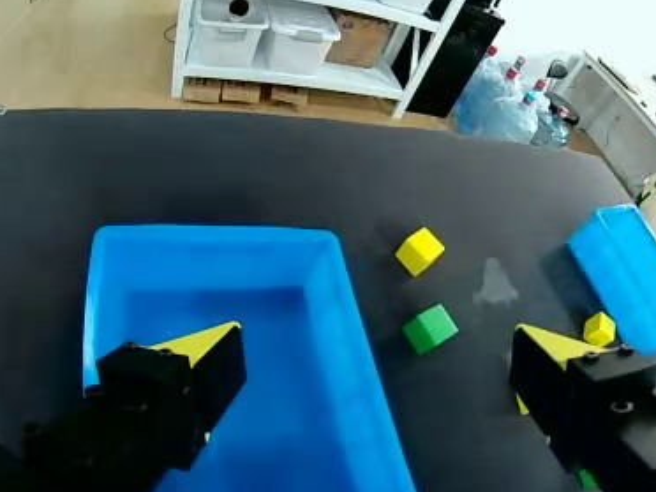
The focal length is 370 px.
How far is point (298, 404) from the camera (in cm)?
23.5
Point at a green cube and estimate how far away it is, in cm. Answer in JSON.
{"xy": [432, 327], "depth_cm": 29.4}
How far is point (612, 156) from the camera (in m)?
2.89
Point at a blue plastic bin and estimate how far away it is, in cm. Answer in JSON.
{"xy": [625, 261], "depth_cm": 41.1}
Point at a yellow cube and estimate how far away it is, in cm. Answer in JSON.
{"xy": [420, 249], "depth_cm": 34.8}
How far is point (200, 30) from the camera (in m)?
1.22
